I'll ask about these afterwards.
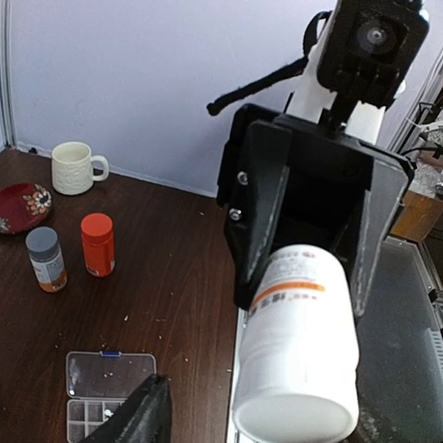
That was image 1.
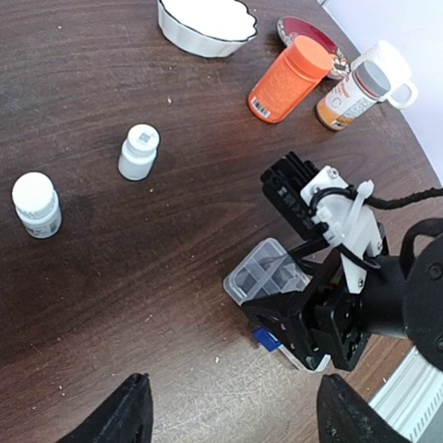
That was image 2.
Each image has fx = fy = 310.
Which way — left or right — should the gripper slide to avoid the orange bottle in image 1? right
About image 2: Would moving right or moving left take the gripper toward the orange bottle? right
